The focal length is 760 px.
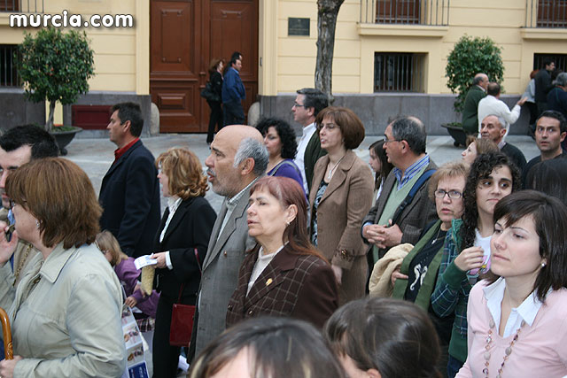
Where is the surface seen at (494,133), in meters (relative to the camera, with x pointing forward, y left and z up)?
(6.83, -1.90, 0.50)

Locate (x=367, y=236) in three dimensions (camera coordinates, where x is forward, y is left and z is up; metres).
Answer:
(5.36, -0.59, -0.34)

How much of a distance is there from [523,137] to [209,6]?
8.22 m

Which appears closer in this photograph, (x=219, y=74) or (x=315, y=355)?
(x=315, y=355)

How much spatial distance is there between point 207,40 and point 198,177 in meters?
13.1

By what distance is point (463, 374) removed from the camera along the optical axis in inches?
129

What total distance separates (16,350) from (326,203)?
9.90ft

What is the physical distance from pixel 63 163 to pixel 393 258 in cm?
211

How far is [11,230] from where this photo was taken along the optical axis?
13.8 ft

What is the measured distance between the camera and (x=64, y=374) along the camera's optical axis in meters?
3.12

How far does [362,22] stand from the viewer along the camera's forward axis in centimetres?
1800

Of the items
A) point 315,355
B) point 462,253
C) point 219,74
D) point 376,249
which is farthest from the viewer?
point 219,74

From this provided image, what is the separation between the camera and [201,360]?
4.97ft

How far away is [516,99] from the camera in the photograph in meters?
18.9

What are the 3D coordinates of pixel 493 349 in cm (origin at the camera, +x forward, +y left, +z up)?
(316, -87, -67)

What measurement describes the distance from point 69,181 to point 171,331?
1.86 metres

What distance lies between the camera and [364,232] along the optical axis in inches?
213

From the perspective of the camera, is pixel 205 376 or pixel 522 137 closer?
pixel 205 376

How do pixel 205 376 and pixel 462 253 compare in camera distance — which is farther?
pixel 462 253

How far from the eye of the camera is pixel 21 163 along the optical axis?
4766mm

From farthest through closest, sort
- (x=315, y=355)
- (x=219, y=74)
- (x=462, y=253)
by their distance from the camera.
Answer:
1. (x=219, y=74)
2. (x=462, y=253)
3. (x=315, y=355)

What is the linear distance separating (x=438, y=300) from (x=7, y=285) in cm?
222

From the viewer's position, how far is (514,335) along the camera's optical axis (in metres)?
3.13
